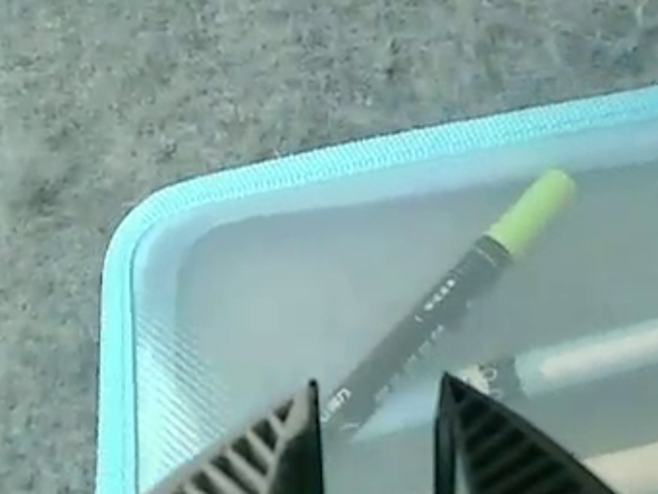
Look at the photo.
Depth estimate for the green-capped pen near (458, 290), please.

17.3 centimeters.

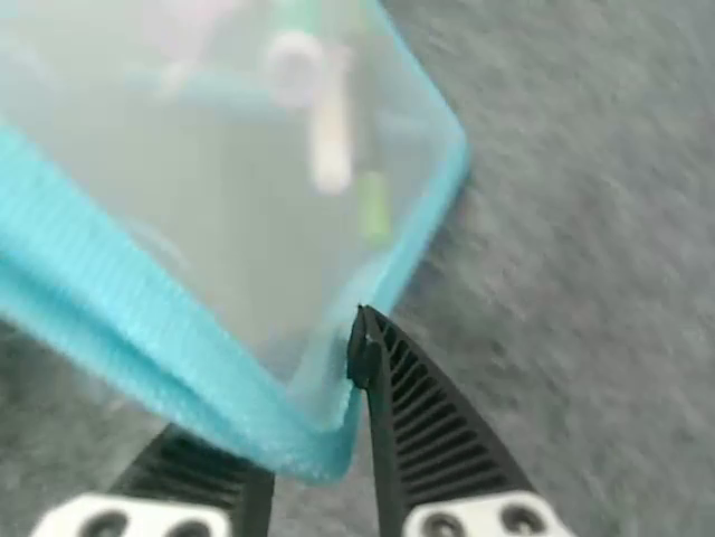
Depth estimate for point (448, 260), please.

22.4 centimeters.

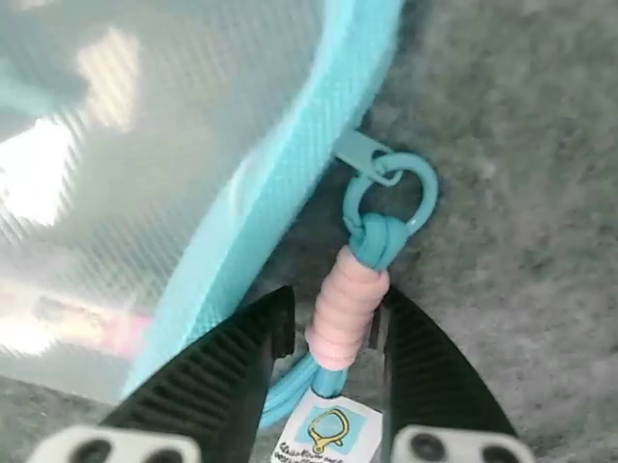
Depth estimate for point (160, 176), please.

9.5 centimeters.

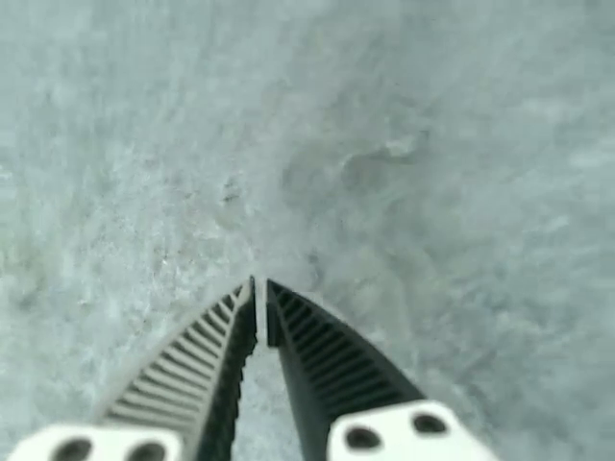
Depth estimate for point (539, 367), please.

17.6 centimeters.

